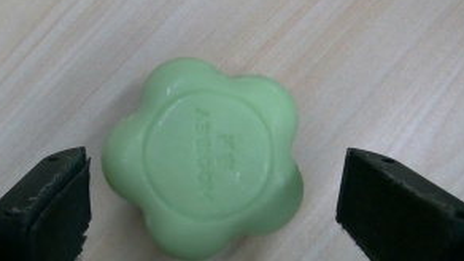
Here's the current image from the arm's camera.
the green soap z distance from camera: 10.0 cm
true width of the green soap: 5.7 cm
